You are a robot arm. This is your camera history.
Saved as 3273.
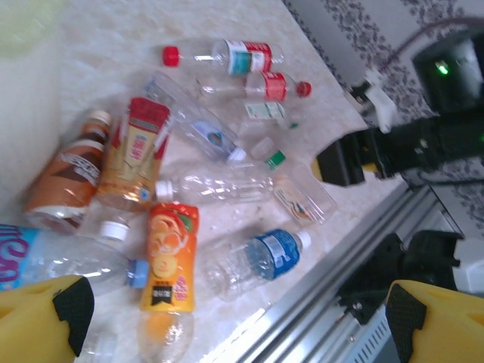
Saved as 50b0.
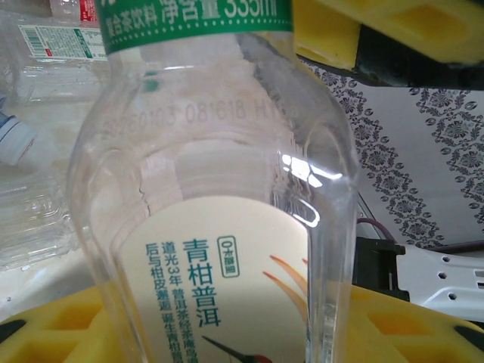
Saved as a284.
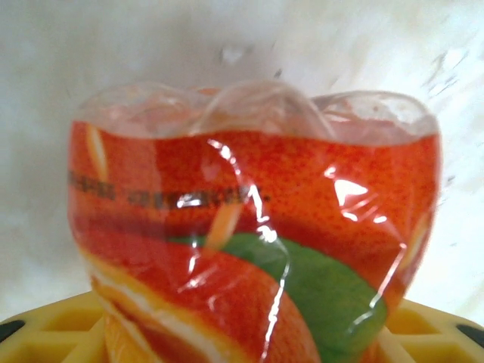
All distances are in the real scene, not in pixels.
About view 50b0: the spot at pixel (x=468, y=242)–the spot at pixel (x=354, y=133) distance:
0.298 m
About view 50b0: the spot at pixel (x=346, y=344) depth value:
0.065 m
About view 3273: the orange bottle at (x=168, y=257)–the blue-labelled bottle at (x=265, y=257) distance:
0.131 m
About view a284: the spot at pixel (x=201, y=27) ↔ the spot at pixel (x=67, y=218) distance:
0.082 m
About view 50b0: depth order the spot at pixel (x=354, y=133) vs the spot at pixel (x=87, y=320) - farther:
the spot at pixel (x=354, y=133)
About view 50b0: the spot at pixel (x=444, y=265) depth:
0.274 m
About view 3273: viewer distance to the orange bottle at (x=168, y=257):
0.336 m
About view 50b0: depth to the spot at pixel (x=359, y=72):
0.093 m
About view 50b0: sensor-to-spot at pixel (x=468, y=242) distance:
0.559 m
